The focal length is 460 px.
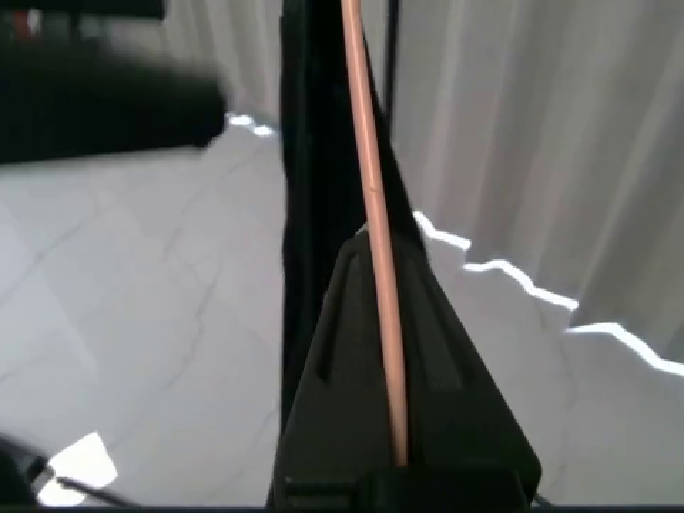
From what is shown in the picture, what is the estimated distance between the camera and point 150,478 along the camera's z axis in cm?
113.0

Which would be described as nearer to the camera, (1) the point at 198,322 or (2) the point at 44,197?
(1) the point at 198,322

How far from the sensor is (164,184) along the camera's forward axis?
212.5 cm

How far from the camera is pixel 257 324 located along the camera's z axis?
1.494m

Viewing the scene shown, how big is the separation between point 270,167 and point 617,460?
1766 mm

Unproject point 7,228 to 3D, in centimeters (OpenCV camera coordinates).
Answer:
(-141.3, -11.8, 190.2)

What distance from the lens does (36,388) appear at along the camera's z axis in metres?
1.320

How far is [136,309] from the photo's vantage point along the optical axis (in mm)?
1547

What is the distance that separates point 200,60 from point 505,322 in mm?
2167

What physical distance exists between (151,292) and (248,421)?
2.090 feet

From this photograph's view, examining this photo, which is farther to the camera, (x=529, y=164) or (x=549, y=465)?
(x=529, y=164)

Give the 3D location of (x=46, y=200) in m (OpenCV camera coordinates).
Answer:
(-1.341, -0.256, 2.048)

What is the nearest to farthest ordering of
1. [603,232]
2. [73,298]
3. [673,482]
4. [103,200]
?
[673,482] < [603,232] < [73,298] < [103,200]

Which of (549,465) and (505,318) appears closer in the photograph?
(549,465)

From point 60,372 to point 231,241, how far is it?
73.1 cm

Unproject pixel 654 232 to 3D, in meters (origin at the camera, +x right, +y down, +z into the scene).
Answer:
(0.838, -0.064, 1.227)

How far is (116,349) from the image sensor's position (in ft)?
4.662

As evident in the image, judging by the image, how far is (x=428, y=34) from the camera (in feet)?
4.716

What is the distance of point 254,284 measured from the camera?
1628 millimetres

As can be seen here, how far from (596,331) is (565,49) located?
84.7 centimetres

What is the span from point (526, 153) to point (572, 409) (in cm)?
75.3

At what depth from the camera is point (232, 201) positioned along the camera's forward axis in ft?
6.582

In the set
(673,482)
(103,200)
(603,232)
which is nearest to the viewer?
(673,482)
